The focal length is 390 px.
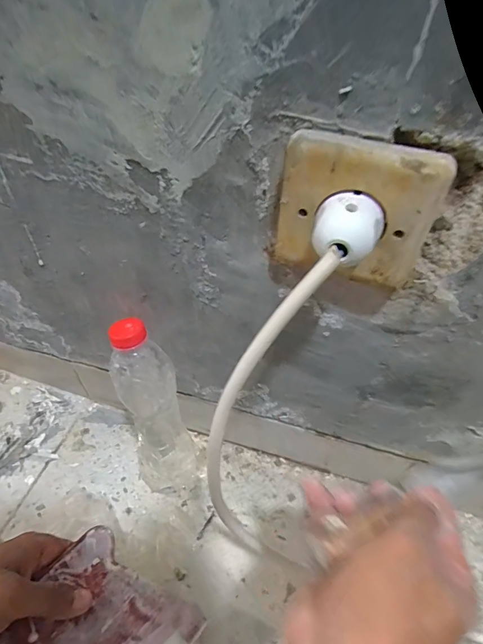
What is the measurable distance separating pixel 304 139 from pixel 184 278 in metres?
0.144

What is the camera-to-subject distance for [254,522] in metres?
0.435

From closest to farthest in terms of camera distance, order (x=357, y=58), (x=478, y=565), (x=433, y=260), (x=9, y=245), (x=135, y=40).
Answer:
(x=357, y=58) < (x=135, y=40) < (x=433, y=260) < (x=9, y=245) < (x=478, y=565)

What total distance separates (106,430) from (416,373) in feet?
1.277

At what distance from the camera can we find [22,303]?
39.8cm

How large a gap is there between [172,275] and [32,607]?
0.841ft

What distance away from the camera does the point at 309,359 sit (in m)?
0.321

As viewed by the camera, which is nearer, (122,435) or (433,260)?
(433,260)

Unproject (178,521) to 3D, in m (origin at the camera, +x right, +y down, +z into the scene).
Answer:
(-0.070, 0.222, 0.429)

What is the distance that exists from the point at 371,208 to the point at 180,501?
39.1cm

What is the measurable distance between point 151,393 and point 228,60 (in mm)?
262

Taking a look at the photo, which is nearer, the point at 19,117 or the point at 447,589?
the point at 447,589

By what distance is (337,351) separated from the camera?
0.302 meters

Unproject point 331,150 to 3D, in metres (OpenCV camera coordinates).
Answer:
(0.044, -0.083, 0.188)

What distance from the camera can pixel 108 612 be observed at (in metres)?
0.306

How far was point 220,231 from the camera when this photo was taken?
10.04 inches

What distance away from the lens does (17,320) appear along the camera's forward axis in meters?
0.425

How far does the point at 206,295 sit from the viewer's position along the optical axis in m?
0.301

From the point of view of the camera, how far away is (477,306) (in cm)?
23.4

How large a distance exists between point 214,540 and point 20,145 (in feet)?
1.338

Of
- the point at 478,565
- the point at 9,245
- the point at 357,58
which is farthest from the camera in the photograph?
the point at 478,565

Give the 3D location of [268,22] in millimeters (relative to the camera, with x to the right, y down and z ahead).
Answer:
(12, -130, 167)
